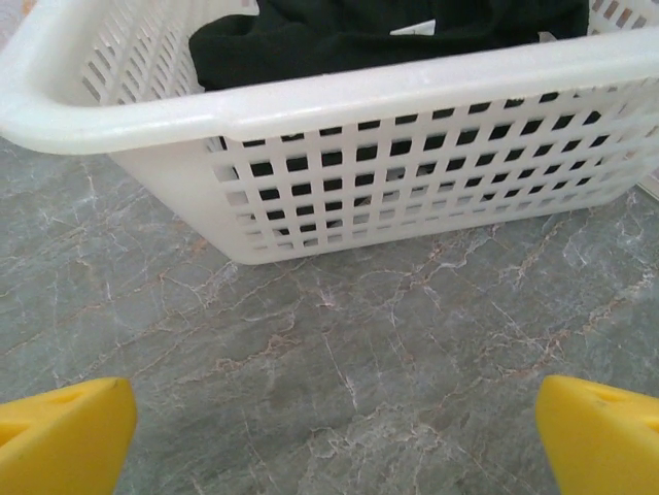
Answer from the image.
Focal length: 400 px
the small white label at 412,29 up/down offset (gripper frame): Up: 8.1 centimetres.
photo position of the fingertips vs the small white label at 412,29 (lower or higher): Lower.
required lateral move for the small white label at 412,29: Right.
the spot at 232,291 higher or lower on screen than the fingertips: Higher.
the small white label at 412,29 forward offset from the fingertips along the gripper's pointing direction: 15.4 centimetres.
